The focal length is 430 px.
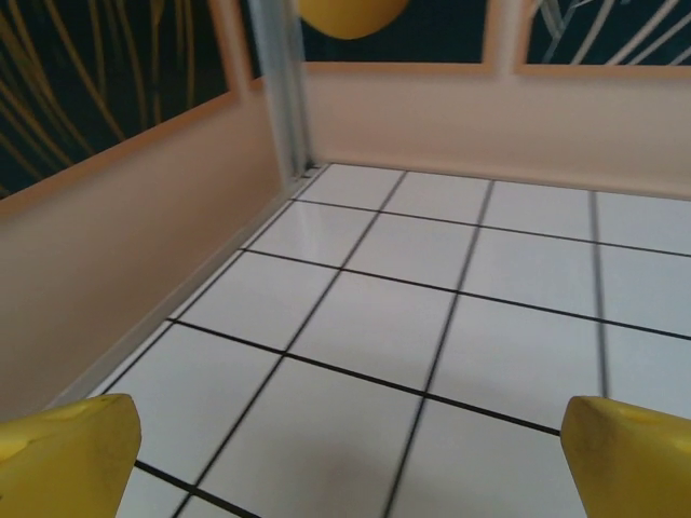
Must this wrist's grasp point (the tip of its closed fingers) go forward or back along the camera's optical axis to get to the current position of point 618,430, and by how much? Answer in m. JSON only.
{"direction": "back", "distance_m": 0.017}

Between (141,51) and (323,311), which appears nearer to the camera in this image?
(323,311)

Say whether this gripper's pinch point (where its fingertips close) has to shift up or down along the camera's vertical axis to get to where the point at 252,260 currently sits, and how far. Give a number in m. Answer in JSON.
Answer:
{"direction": "up", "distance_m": 0.035}

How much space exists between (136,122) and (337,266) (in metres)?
0.214

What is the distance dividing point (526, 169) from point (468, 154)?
0.070 metres

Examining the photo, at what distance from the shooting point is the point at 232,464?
235mm

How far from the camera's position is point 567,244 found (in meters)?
0.371

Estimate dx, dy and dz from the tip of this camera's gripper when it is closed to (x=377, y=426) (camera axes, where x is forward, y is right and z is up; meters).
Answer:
(0.153, 0.018, -0.062)

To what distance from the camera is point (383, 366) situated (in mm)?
282

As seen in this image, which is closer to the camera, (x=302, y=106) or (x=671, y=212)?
(x=671, y=212)

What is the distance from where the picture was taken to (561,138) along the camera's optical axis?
0.465 meters

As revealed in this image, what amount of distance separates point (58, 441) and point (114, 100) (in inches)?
13.66

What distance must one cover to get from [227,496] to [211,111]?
36.8 centimetres

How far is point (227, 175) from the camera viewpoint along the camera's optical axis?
1.581 ft

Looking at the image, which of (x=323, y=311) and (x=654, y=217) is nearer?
(x=323, y=311)

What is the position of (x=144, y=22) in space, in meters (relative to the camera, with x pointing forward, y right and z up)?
(0.359, -0.169, 0.203)

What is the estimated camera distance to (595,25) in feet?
1.311

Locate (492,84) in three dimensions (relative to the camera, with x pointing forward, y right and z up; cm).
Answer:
(46.4, 16.3, 19.3)

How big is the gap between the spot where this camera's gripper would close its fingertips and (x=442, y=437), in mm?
167

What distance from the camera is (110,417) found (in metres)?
0.084

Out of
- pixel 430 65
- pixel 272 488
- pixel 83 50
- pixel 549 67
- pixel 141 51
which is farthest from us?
pixel 430 65

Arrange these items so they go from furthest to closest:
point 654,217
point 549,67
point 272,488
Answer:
point 549,67
point 654,217
point 272,488

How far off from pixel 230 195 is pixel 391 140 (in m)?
0.216

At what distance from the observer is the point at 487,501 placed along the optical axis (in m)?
0.209

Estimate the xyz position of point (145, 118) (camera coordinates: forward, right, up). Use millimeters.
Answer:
(374, -175, 126)

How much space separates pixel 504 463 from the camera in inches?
8.79

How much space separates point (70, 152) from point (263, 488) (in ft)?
0.907
